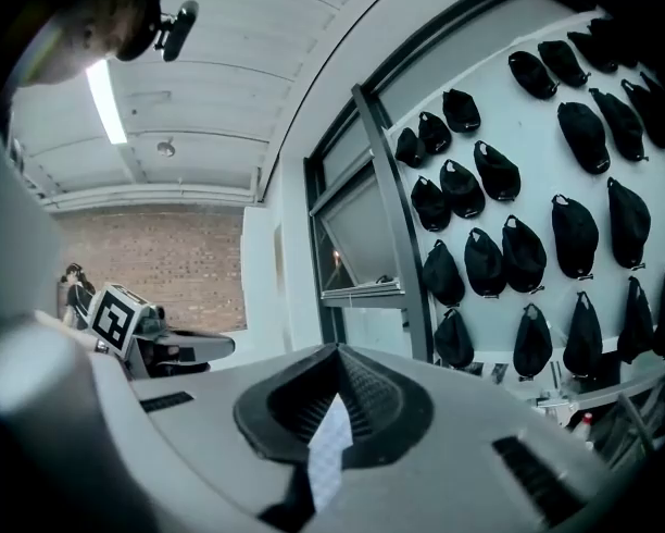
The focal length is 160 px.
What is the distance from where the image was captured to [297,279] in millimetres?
1367

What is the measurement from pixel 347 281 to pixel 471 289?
1.092 metres

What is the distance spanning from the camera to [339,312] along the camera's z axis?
1468mm

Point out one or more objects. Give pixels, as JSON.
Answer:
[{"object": "cloth", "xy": [327, 453]}]

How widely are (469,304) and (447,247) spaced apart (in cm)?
25.3

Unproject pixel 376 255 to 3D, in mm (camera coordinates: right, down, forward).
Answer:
(322, -83, 1166)

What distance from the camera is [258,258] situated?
1.244m

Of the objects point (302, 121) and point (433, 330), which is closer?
point (433, 330)

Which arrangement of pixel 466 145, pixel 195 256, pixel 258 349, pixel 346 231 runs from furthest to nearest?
pixel 195 256
pixel 346 231
pixel 258 349
pixel 466 145

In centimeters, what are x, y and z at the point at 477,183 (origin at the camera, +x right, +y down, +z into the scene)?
(52.6, -30.0, 43.1)

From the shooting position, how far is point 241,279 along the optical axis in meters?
2.071

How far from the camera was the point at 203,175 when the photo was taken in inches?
71.71

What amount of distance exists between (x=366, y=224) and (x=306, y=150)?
1.138 metres

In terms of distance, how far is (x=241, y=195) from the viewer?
6.362 ft

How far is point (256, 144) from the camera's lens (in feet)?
5.212

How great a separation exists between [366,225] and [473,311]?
0.862m

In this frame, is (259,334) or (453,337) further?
(259,334)

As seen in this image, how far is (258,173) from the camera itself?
2022mm
